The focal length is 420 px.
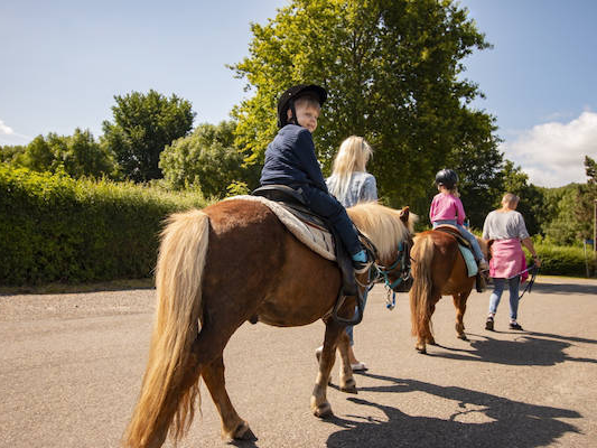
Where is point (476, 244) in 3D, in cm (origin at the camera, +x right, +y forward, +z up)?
(273, 647, -32)

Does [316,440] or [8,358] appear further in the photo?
[8,358]

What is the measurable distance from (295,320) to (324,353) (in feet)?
2.42

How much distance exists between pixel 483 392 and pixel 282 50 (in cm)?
1640

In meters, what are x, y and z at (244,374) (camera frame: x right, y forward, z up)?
(-0.56, 4.36, -1.58)

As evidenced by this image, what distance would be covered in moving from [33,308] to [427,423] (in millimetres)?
7308

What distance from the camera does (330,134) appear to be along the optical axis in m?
17.4

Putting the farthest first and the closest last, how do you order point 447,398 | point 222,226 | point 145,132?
1. point 145,132
2. point 447,398
3. point 222,226

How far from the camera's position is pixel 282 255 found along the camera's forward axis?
2.70m

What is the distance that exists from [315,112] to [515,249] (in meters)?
5.78

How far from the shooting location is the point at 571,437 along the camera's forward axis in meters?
3.23

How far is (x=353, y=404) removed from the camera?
12.3 ft

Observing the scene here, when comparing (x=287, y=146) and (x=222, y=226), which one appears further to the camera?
(x=287, y=146)

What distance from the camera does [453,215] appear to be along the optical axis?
6493 millimetres

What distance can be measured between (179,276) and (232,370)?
8.46 feet

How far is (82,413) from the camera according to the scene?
3.22 m

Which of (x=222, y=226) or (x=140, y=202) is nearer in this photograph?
(x=222, y=226)

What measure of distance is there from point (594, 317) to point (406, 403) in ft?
25.5

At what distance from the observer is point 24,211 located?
32.2ft

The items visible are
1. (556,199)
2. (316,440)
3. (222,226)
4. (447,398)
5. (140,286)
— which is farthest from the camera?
(556,199)

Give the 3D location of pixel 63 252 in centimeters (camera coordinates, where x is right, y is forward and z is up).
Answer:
(-597, 1044, -72)

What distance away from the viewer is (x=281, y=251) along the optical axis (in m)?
2.69

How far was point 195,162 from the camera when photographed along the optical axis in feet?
123
